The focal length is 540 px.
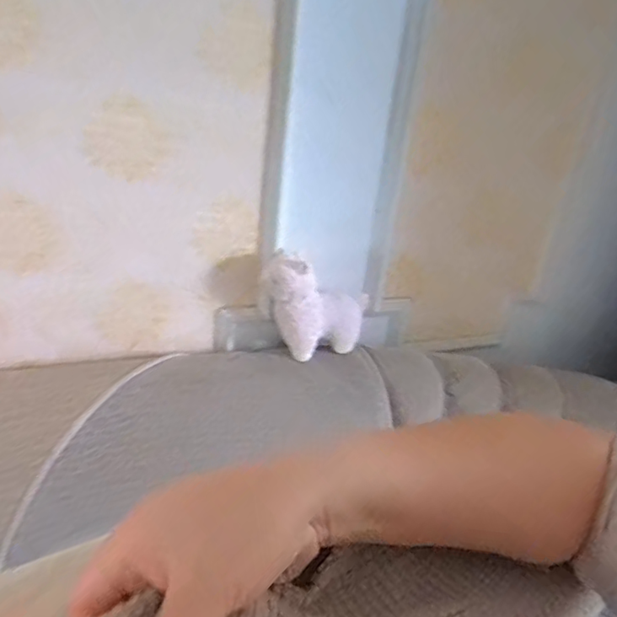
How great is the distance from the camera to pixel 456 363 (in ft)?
3.719

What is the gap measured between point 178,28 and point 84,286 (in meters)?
0.471

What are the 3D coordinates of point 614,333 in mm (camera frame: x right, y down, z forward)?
(720, 59, 1268)

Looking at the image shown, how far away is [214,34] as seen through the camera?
2.957 ft

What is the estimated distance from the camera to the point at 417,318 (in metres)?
1.311

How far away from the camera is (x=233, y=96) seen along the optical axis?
95.1 cm

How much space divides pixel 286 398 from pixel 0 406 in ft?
1.540

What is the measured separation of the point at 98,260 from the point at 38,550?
481mm

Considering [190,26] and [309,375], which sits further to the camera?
[309,375]

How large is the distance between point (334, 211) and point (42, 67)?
60.7 centimetres

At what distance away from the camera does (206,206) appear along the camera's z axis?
1.027 metres

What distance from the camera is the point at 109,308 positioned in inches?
39.49

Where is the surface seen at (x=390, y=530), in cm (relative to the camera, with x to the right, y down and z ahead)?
(4.2, 11.4, 27.6)

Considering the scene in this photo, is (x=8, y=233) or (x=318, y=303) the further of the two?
(x=318, y=303)

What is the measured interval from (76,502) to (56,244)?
0.434 meters

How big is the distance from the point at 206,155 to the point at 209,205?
0.092 m

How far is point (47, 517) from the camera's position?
2.677 feet

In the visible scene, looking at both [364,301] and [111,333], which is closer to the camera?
[111,333]

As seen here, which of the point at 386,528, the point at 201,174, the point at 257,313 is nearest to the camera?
the point at 386,528

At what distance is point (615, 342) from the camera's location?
4.262 ft

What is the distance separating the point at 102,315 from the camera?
100.1 centimetres

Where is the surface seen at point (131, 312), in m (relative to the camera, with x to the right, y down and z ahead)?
(-0.337, 0.007, 1.023)

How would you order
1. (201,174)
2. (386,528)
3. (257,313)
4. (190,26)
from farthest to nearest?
(257,313)
(201,174)
(190,26)
(386,528)
